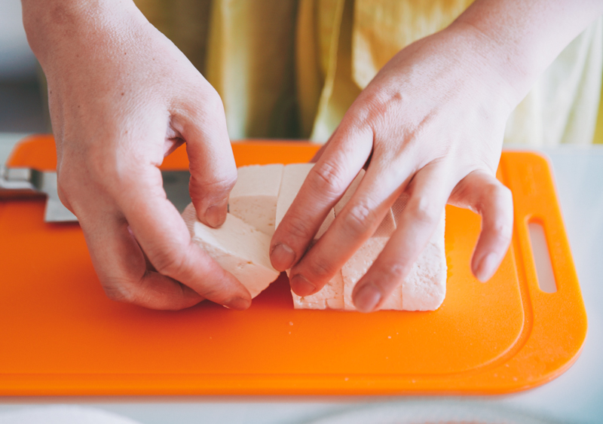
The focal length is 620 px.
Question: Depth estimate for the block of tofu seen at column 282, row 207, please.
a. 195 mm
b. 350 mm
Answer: b

